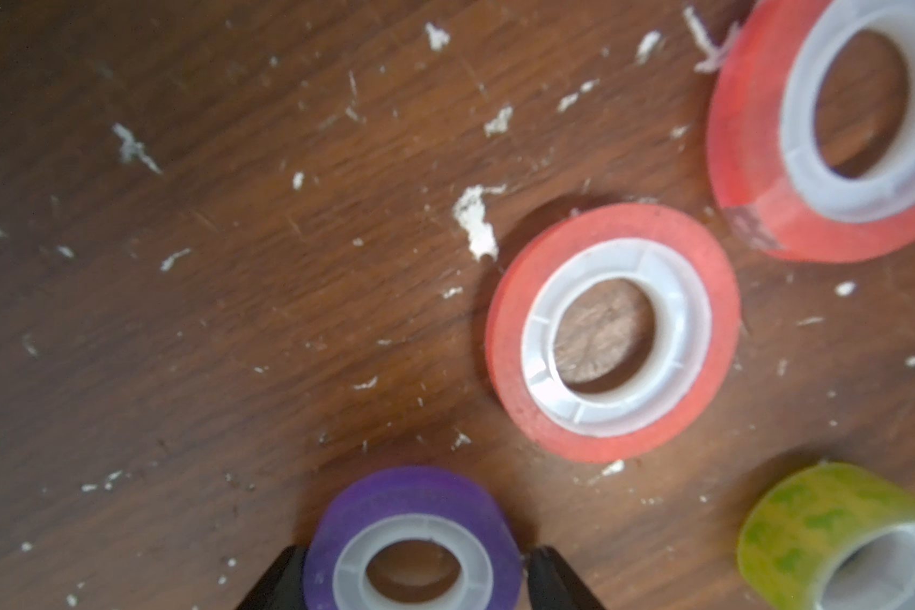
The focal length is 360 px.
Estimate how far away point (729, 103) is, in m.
0.069
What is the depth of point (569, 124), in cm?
7.2
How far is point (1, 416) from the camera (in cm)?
8.0
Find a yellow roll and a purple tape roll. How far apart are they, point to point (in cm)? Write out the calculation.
Yellow roll: pixel (839, 535), depth ≈ 8.2 cm
Purple tape roll: pixel (406, 504), depth ≈ 7.9 cm
Offset in the image plane ≈ 9.9 cm
Depth offset = 8.2 − 7.9 = 0.3 cm
Distance = √(offset in the image plane² + depth offset²) = √(9.9² + 0.3²) = 9.9 cm
